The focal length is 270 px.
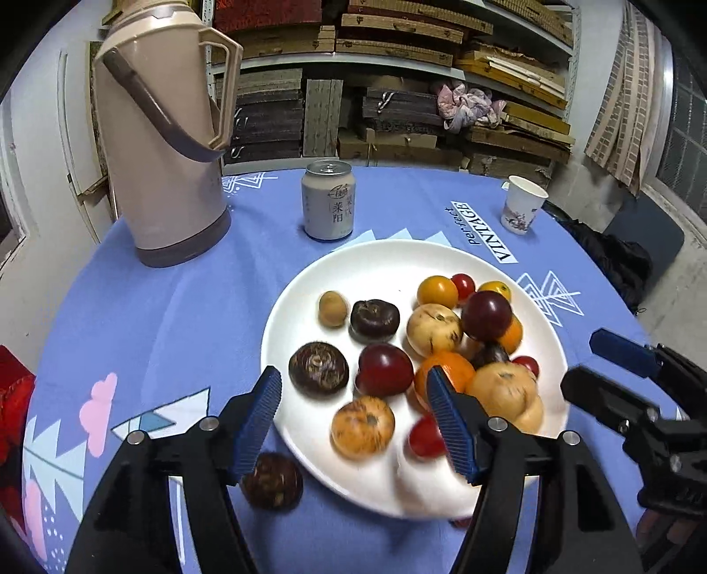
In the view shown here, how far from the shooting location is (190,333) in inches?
8.94

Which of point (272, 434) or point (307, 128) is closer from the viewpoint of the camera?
point (272, 434)

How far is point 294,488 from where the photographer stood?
0.135m

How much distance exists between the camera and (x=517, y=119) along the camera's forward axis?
0.941m

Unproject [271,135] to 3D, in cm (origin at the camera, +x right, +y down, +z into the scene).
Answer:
(-38.5, -76.2, 104.4)

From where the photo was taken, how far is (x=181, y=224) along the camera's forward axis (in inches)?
10.76

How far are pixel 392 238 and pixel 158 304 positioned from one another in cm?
30.1

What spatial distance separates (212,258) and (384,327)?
0.235m

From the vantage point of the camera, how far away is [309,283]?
23.7 cm

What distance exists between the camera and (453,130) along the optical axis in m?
1.014

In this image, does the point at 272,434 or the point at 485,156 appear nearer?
the point at 272,434

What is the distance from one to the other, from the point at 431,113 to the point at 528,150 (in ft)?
1.828

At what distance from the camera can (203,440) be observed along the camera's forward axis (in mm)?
65

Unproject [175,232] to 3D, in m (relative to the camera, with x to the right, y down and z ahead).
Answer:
(-0.219, -0.084, 0.273)

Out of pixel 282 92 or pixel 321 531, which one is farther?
pixel 282 92

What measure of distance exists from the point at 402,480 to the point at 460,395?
0.098 metres

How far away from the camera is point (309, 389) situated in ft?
0.576
